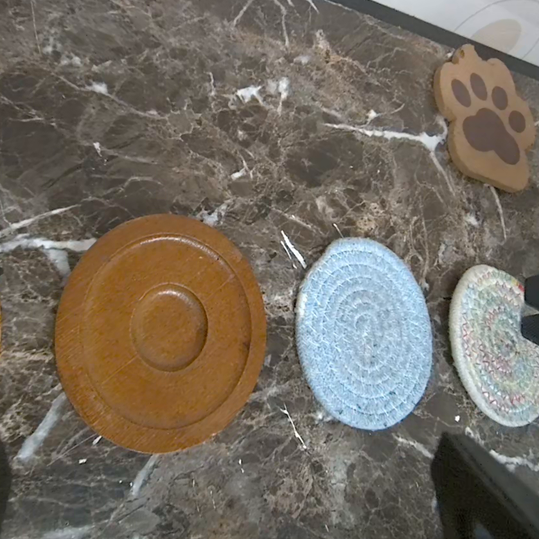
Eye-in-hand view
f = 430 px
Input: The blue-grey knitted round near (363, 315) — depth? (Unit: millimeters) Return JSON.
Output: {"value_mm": 273}
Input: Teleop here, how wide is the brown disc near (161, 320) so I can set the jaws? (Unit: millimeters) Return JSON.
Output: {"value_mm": 108}
